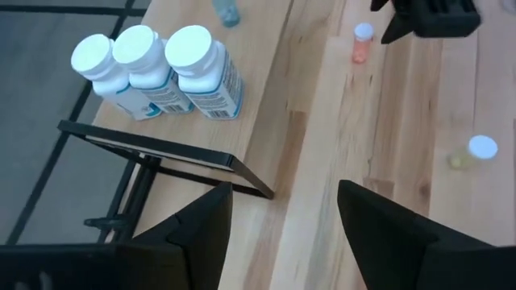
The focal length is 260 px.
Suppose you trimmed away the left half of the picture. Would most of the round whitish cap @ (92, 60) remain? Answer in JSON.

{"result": "no"}

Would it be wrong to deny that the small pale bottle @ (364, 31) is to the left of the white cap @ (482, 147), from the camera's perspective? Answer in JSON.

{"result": "yes"}

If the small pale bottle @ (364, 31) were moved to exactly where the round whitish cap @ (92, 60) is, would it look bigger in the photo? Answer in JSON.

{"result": "yes"}

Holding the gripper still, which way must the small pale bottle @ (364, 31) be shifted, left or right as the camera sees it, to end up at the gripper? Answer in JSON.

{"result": "left"}

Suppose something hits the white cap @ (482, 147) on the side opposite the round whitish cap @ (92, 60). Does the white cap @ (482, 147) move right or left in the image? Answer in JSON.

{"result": "left"}

